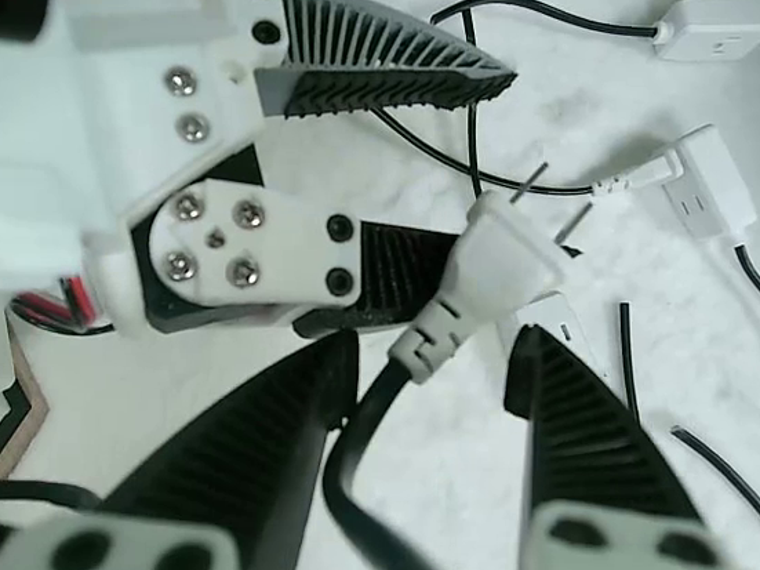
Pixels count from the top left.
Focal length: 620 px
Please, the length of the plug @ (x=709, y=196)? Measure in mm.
60 millimeters.

